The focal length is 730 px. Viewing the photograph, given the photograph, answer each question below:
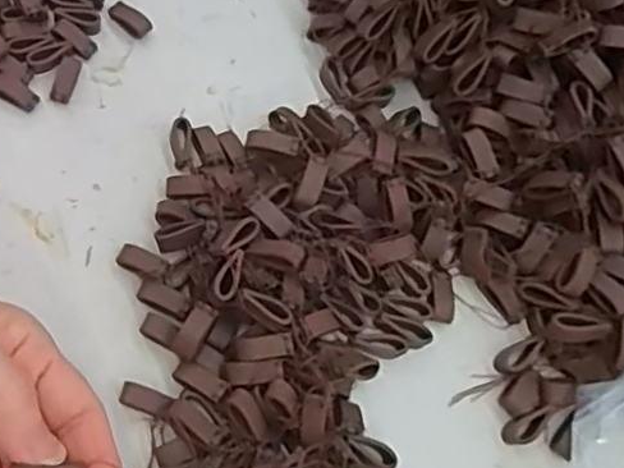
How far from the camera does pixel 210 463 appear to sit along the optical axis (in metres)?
0.29

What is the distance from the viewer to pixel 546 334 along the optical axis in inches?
13.88

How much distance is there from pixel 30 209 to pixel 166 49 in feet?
0.36

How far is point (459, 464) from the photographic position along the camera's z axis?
33.7 cm

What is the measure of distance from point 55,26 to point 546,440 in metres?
0.29

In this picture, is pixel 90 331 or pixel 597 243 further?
pixel 597 243

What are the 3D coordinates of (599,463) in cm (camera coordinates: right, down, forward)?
(11.3, 9.4, 34.7)

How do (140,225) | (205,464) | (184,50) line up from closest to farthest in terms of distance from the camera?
(205,464), (140,225), (184,50)

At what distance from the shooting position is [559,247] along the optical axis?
1.150ft

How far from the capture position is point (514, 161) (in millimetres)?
367

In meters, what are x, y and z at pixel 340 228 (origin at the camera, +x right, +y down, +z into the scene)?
(0.010, -0.003, 0.338)

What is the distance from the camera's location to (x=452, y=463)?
1.105 ft

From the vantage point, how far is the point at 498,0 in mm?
359

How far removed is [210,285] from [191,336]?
0.89 inches

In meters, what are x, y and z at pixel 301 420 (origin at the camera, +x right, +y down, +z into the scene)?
(-0.007, 0.073, 0.300)

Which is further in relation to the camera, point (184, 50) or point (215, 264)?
point (184, 50)

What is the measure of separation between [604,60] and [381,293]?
0.15 meters

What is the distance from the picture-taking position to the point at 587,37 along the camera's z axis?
14.07 inches

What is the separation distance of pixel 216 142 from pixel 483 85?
0.13 m

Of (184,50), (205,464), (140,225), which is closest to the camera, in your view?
(205,464)

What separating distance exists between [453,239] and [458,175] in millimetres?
30

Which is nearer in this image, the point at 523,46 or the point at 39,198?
the point at 39,198

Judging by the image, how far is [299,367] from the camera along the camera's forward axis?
0.31 metres
